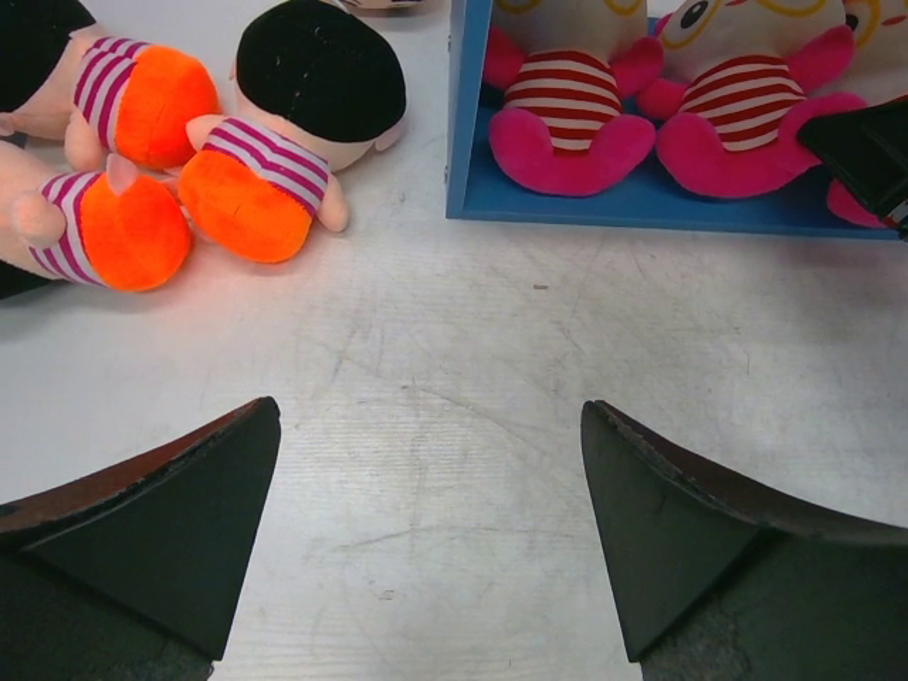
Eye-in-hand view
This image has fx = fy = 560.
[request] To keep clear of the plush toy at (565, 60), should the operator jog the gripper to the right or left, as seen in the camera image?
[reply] left
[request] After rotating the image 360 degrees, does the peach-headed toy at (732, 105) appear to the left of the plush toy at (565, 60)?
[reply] no
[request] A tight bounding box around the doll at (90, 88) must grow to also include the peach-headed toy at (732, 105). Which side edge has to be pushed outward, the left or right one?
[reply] right
